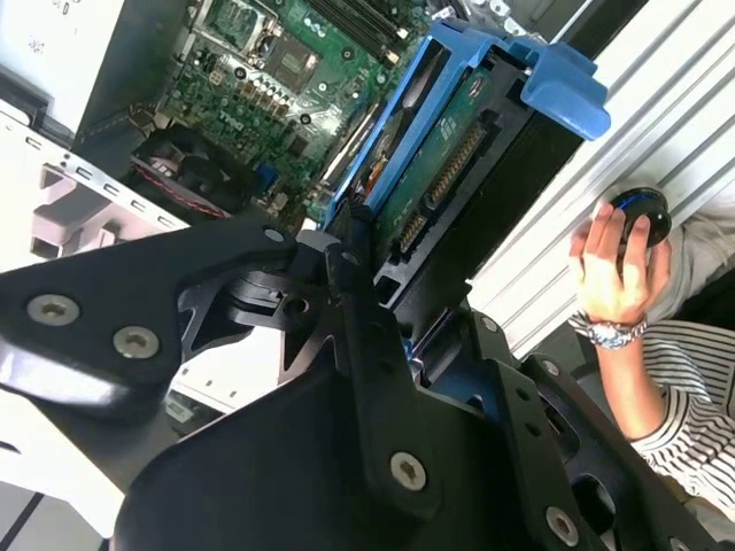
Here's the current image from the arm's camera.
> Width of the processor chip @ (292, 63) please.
roughly 0.041 m
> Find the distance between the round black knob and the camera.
roughly 0.470 m
